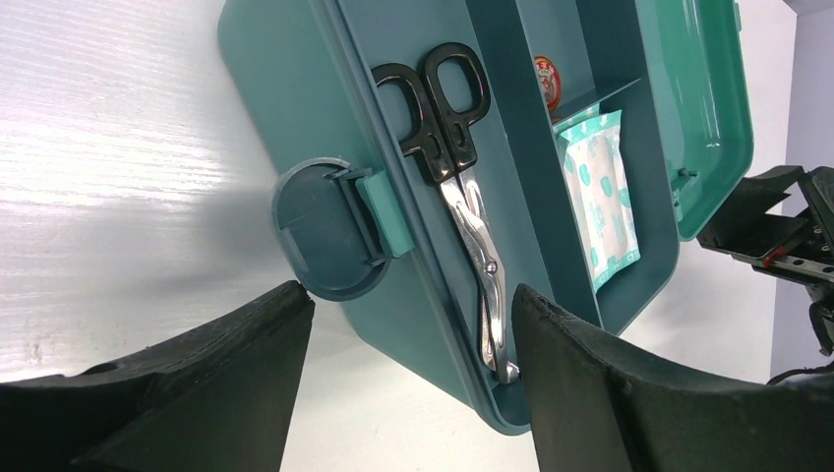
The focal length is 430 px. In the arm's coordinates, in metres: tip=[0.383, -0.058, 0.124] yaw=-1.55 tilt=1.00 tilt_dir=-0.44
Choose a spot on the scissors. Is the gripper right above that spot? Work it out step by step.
Scissors: pixel (439, 143)
Spot straight below the gripper: (409, 288)
Gap right in the image ≈ 0.017 m
Gap up in the image ≈ 0.054 m
Image right, in the arm's axes = (cos(yaw), sin(yaw)) = (cos(-1.55), sin(-1.55)) = (0.021, -1.000)
Image up, in the arm's axes = (-sin(yaw), cos(yaw)) = (1.000, 0.021)
Move = gap right × image right + gap up × image up = 0.017 × (0.021, -1.000) + 0.054 × (1.000, 0.021) = (0.054, -0.016) m
New position = tip + move = (0.383, -0.058) + (0.054, -0.016) = (0.437, -0.074) m
Distance to move = √(0.054² + (-0.016)²) = 0.056 m
Lined up (within 0.02 m)? 0.056 ≥ 0.02, so no
